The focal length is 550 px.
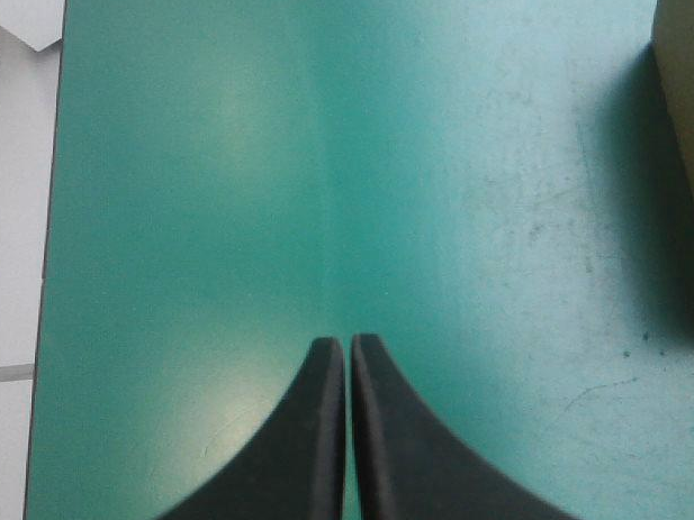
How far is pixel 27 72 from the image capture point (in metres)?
1.322

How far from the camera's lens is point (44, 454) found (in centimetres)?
36.1

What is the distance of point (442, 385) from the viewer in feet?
1.047

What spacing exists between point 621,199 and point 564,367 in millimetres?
100

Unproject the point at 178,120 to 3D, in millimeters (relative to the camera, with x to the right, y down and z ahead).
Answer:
(-117, -97, 382)

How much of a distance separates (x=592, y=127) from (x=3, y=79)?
1.444 meters

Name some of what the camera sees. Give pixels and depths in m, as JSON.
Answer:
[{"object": "brown box", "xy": [682, 70], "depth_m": 0.282}]

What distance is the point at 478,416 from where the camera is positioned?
0.313 meters

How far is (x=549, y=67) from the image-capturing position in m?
0.336

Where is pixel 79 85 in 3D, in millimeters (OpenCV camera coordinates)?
(-197, -128, 404)

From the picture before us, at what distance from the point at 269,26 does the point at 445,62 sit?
12.6 cm

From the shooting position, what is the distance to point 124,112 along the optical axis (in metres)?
0.392

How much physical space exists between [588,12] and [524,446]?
0.844 feet

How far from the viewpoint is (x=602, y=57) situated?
13.01 inches

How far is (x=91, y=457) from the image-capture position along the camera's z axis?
0.354 metres
